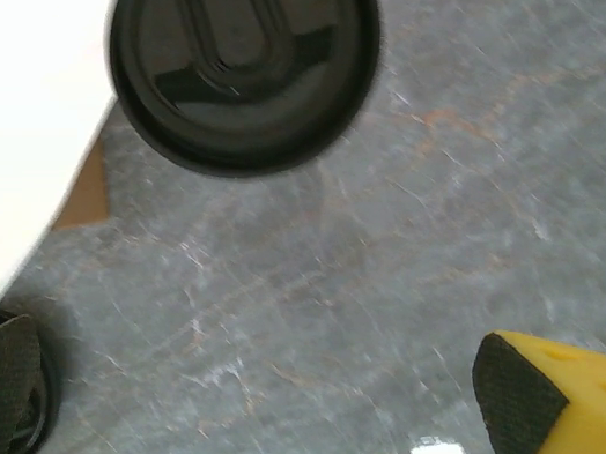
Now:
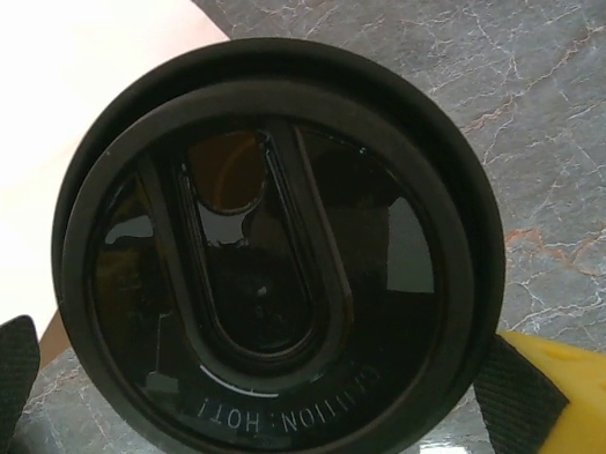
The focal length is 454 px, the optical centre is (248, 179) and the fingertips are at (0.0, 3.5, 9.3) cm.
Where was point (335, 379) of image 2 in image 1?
[282, 73]
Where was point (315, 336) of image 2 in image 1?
[268, 49]
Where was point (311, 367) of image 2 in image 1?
[268, 67]
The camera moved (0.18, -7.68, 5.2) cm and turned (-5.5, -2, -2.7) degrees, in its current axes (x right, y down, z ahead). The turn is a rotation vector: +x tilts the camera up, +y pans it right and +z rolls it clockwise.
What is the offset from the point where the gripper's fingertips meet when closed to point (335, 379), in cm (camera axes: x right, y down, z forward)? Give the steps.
Match in image 1: (282, 73)
Lens distortion: small
With the camera's turn undone = (282, 73) rotated by (5.5, 2, 2.7) degrees = (305, 28)
Parallax in y = 28 - 379 = -351 px
Pixels from centre = 28 - 179 = -151 px
Depth = (focal length * move down - pixels from centre * move ahead) / parallax = (454 * (-7.68) - (-151) * 5.2) / (-351) = (-3486.72 - (-785.2)) / (-351) = -2701.52 / (-351) = 7.7 cm
Right of the camera = (x - centre x) * depth / focal length = (335 - 248) * 7.7 / 454 = 1.5 cm
Down from the camera = (y - centre y) * depth / focal length = (379 - 179) * 7.7 / 454 = 3.4 cm
From the fingertips = (right, down, depth) - fingertips = (1.5, 3.4, 7.7) - (0.0, 3.5, 9.3) = (1.5, -0.1, -1.6) cm
Would closing now pinch that exact spot? yes
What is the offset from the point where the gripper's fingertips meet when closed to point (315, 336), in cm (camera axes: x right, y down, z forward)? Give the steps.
Match in image 1: (268, 49)
Lens distortion: small
With the camera's turn undone = (268, 49) rotated by (5.5, 2, 2.7) degrees = (292, 2)
Parallax in y = 2 - 336 = -334 px
Pixels from centre = 2 - 179 = -177 px
Depth = (focal length * move down - pixels from centre * move ahead) / parallax = (454 * (-7.68) - (-177) * 5.2) / (-334) = (-3486.72 - (-920.4)) / (-334) = -2566.32 / (-334) = 7.7 cm
Right of the camera = (x - centre x) * depth / focal length = (315 - 248) * 7.7 / 454 = 1.1 cm
Down from the camera = (y - centre y) * depth / focal length = (336 - 179) * 7.7 / 454 = 2.7 cm
From the fingertips = (right, down, depth) - fingertips = (1.1, 2.7, 7.7) - (0.0, 3.5, 9.3) = (1.1, -0.8, -1.6) cm
Would closing now pinch that exact spot? maybe
